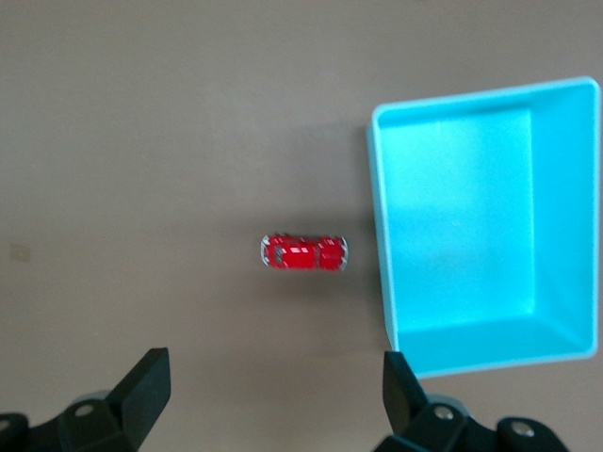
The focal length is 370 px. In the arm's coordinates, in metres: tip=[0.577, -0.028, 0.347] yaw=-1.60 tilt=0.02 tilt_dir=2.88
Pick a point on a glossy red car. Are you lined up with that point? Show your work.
Glossy red car: pixel (284, 250)
Going straight down, the gripper lands at: (294, 237)
Error right in the picture ~ -0.014 m
Error up in the picture ~ -0.012 m
Picture right, in the arm's axes = (cos(yaw), sin(yaw)) = (cos(-1.60), sin(-1.60)) = (-0.029, -1.000)
Picture up, in the arm's axes = (-sin(yaw), cos(yaw)) = (1.000, -0.029)
Move = error right * picture right + error up * picture up = -0.014 * (-0.029, -1.000) + (-0.012) * (1.000, -0.029) = (-0.012, 0.014) m
New position = tip + move = (0.577, -0.028) + (-0.012, 0.014) = (0.565, -0.014) m
Length of the move = sqrt((-0.012)**2 + 0.014**2) = 0.018 m
Lined up (within 0.02 m)? 0.018 < 0.02, so yes
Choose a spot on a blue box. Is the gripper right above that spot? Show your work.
Blue box: pixel (484, 178)
Going straight down, the gripper lands at: (294, 237)
Error right in the picture ~ 0.261 m
Error up in the picture ~ 0.078 m
Picture right, in the arm's axes = (cos(yaw), sin(yaw)) = (cos(-1.60), sin(-1.60)) = (-0.029, -1.000)
Picture up, in the arm's axes = (-sin(yaw), cos(yaw)) = (1.000, -0.029)
Move = error right * picture right + error up * picture up = 0.261 * (-0.029, -1.000) + 0.078 * (1.000, -0.029) = (0.070, -0.263) m
New position = tip + move = (0.577, -0.028) + (0.070, -0.263) = (0.647, -0.291) m
Length of the move = sqrt(0.070**2 + (-0.263)**2) = 0.272 m
Lined up (within 0.02 m)? 0.272 >= 0.02, so no
